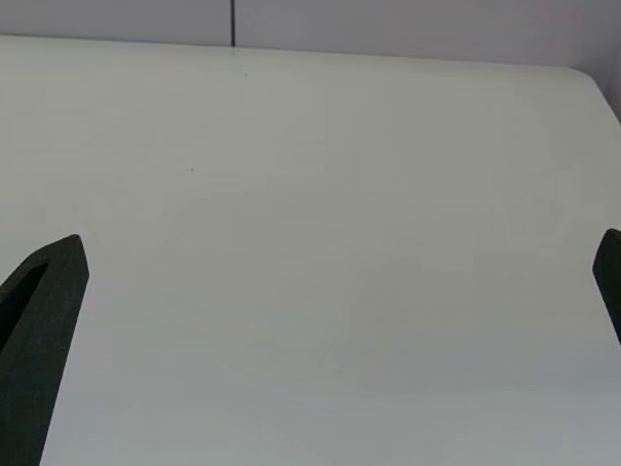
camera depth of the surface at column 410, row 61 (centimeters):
71.7
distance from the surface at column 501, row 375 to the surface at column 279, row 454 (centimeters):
14.1
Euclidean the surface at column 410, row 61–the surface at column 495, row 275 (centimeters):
33.4
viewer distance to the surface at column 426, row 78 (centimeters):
68.8
